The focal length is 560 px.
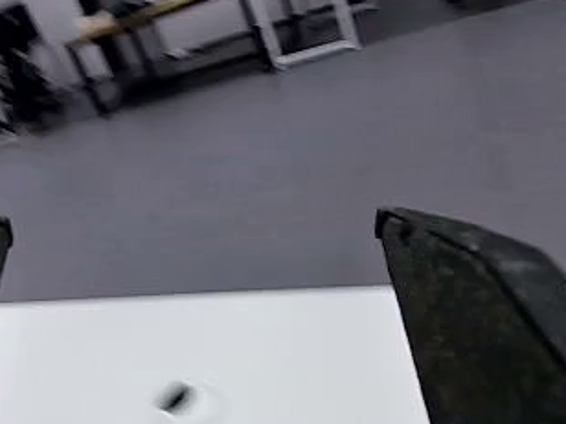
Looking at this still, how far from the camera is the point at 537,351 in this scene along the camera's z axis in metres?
0.065

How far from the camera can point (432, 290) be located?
0.087 meters

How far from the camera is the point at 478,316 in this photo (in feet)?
0.247

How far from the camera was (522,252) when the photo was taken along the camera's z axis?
7.7 centimetres

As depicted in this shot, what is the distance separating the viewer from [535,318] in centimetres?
6.6

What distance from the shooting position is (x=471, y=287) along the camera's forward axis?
0.076m

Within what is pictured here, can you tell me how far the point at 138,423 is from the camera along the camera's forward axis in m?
0.376

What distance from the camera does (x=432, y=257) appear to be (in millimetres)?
87
